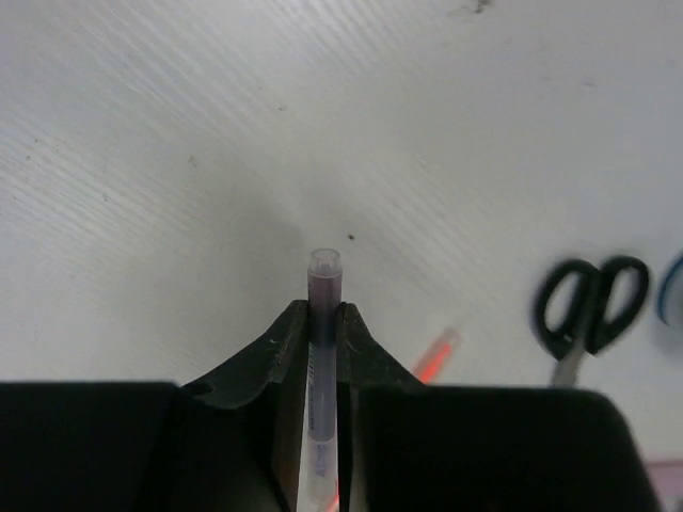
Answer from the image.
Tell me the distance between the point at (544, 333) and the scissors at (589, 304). 28 millimeters
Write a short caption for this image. A gripper holding a slender tube-shaped item above a marked, light-coloured tabletop.
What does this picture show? A dark gripper holds a slim, pen-like object over a pale, scuffed surface, with a blurry pair of dark-handled scissors and a reddish-orange stick-like item nearby.
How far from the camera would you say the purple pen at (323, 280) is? 136 millimeters
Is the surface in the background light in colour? Yes, the surface is a pale whitish grey.
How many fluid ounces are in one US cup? 8 fluid ounces
